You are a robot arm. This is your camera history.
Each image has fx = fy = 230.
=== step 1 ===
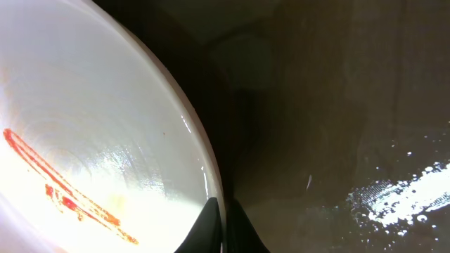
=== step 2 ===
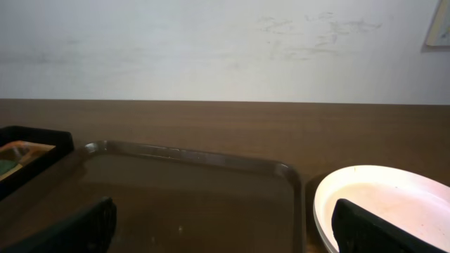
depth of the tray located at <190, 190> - 34.8 centimetres.
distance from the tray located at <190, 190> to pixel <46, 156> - 26.0 centimetres.
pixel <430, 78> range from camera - 55.2 centimetres.
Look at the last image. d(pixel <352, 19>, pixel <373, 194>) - 40.2 centimetres.
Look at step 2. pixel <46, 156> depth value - 38.8 centimetres.
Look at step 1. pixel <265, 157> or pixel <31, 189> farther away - Pixel <31, 189>.
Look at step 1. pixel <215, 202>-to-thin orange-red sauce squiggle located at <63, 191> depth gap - 4.5 centimetres.
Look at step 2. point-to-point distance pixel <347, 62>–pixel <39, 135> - 70.5 centimetres.
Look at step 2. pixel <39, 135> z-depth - 44.9 centimetres.
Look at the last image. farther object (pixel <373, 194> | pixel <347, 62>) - Pixel <347, 62>.
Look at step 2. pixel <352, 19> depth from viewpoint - 51.6 centimetres.
